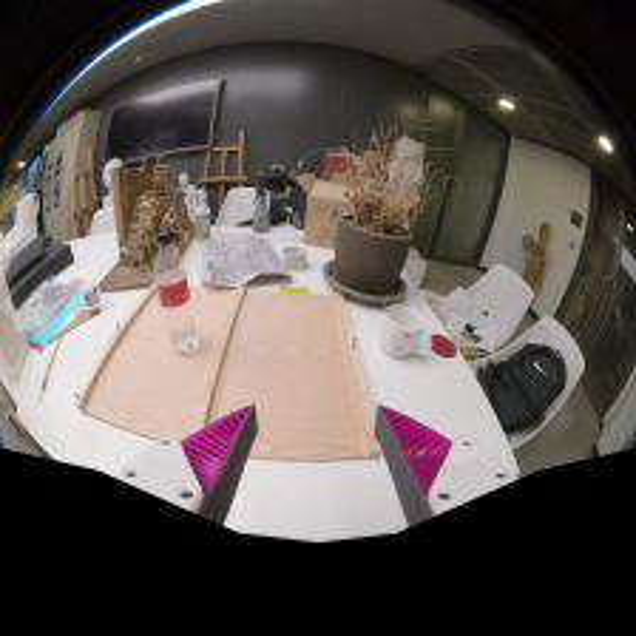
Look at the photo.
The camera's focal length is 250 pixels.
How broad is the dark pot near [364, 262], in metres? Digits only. 0.180
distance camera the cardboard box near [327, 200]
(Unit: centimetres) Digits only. 88.0
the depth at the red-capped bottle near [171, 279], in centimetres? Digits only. 34.7
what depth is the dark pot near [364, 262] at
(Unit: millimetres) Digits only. 636
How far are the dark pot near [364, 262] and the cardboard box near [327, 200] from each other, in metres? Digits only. 0.400
